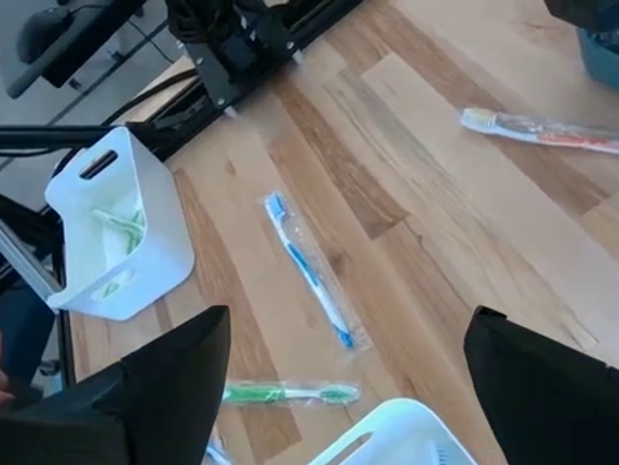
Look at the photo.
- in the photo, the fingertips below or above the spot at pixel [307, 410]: above
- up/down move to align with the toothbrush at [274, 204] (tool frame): down 6.3 cm
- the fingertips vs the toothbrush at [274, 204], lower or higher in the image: lower
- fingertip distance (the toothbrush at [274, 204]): 36.6 cm
